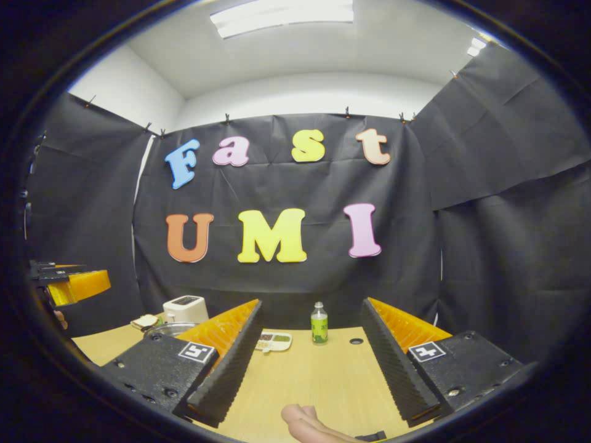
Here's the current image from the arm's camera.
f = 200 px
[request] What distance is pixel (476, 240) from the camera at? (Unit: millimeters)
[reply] Approximately 609 mm.
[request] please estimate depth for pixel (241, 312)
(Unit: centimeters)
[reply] I'd estimate 12.5 cm.
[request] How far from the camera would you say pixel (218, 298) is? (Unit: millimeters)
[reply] The camera is 933 mm from pixel (218, 298).
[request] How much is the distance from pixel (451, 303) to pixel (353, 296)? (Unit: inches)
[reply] 21.5 in or so.
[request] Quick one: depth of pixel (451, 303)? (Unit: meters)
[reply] 0.692 m, roughly.
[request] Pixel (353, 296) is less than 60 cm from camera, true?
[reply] No.
